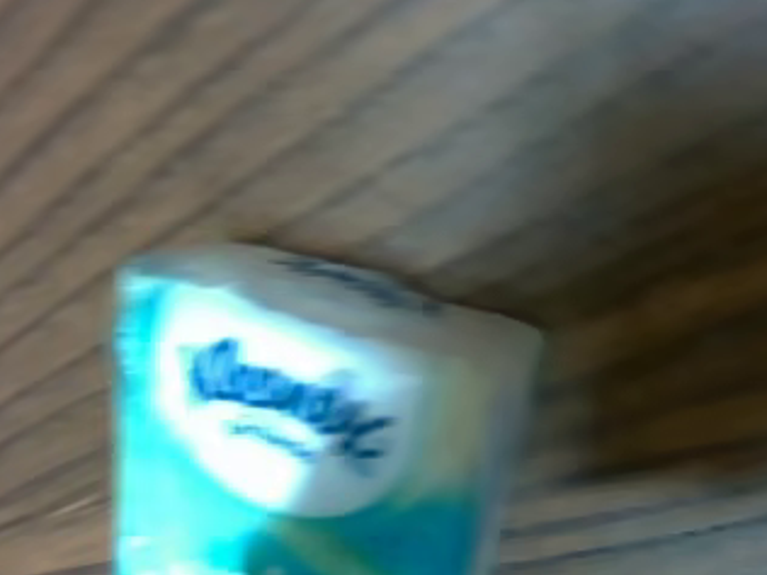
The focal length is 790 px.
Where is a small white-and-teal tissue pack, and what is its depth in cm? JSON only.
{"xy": [321, 391], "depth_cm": 9.2}
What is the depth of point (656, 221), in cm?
10.2
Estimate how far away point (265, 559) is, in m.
0.101
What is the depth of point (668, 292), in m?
0.104
